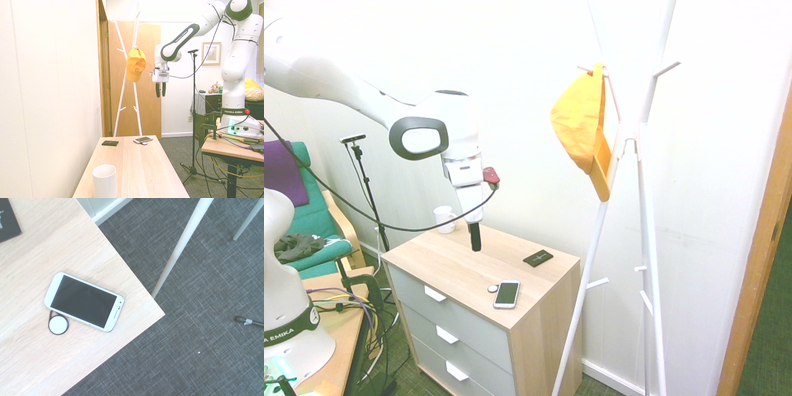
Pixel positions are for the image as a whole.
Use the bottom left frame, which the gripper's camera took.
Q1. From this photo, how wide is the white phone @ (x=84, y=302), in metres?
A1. 0.067 metres

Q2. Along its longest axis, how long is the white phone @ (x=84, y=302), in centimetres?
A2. 13.2 centimetres

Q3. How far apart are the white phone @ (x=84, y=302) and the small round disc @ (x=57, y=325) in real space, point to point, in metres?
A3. 0.062 metres

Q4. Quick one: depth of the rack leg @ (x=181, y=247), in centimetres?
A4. 56.5 centimetres

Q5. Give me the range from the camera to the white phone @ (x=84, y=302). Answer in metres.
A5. 0.442 metres

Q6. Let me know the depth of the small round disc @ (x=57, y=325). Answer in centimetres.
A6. 44.2 centimetres

